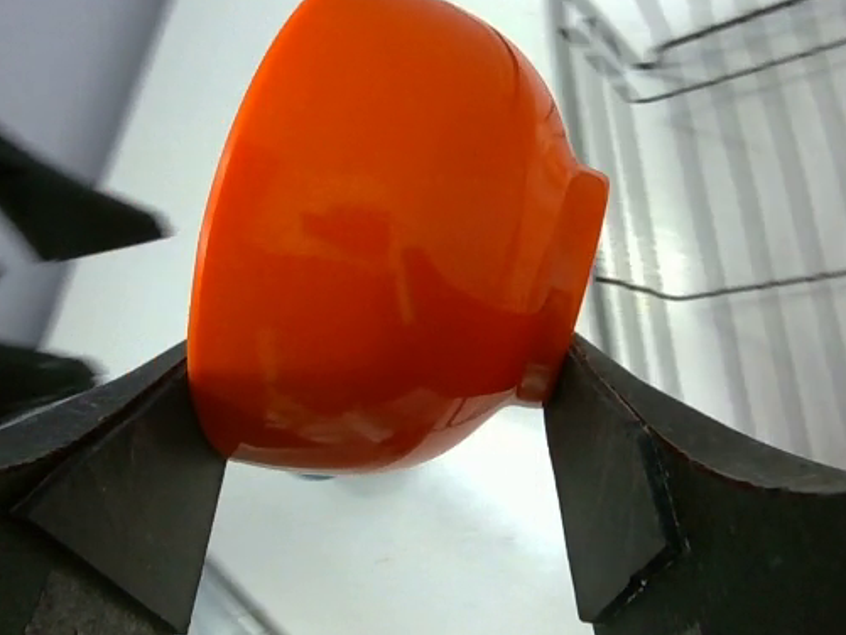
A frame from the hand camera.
Query: What would you say the width of the plain orange bowl at <402, 225> is?
A) 0.07 m
B) 0.12 m
Result: A
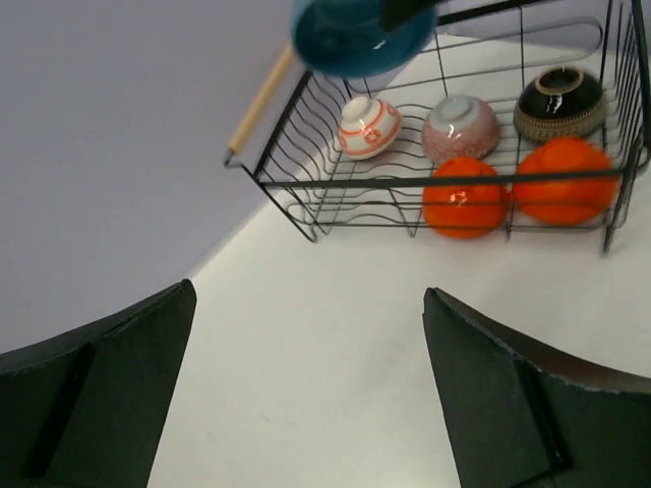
Query: What would you say the width of the orange-and-white patterned bowl at <369, 126> is?
A) 0.01 m
B) 0.09 m
C) 0.05 m
D) 0.03 m
Result: B
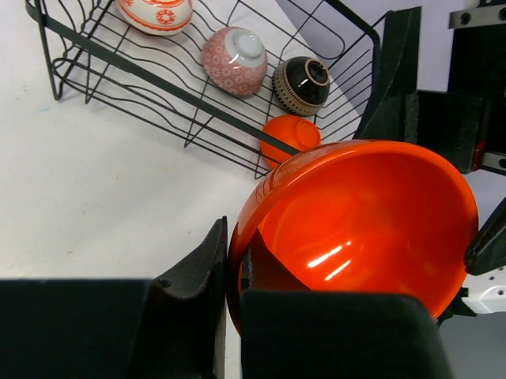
Query: What would you say the width of the pink flowered bowl at <234, 55> is?
A) 0.11 m
B) 0.06 m
Result: A
